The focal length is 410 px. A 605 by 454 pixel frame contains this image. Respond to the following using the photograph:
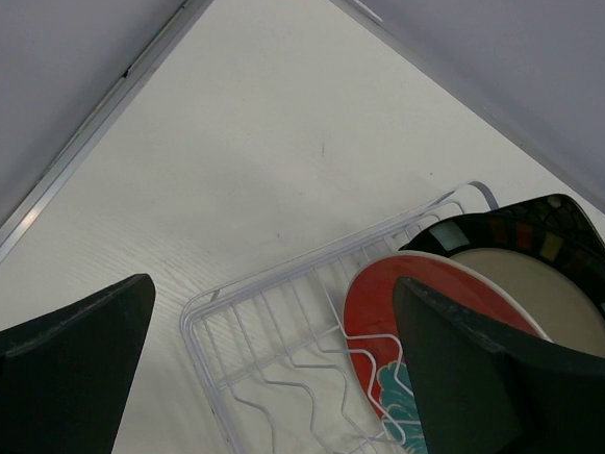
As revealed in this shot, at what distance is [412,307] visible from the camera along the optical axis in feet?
0.423

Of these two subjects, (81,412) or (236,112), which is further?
(236,112)

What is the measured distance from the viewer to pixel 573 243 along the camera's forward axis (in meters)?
0.282

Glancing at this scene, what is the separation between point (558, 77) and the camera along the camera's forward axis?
0.520 m

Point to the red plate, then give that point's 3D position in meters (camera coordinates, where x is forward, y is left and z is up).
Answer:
(372, 301), at (0.354, -0.060, -0.065)

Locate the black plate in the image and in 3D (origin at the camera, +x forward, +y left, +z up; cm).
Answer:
(558, 215), at (28.7, -17.8, 0.8)

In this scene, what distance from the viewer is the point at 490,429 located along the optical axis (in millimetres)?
80

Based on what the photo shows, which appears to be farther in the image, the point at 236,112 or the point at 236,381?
the point at 236,112

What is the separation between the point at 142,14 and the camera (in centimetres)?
40.0

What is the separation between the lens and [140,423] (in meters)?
0.328

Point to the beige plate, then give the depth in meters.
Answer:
(543, 294), 0.316 meters

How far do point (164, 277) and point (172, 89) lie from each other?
192 millimetres

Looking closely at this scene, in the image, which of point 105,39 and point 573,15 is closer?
point 105,39

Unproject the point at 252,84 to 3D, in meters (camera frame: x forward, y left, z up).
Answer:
(0.447, 0.055, 0.156)

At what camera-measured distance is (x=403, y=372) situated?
1.148 feet

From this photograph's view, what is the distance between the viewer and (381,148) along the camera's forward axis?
492mm

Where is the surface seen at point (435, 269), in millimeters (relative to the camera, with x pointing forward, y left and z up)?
(279, -90, -29)

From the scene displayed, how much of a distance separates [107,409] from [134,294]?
3.6 cm

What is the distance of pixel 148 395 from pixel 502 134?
0.553 metres

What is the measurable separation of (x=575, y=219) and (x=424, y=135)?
268mm
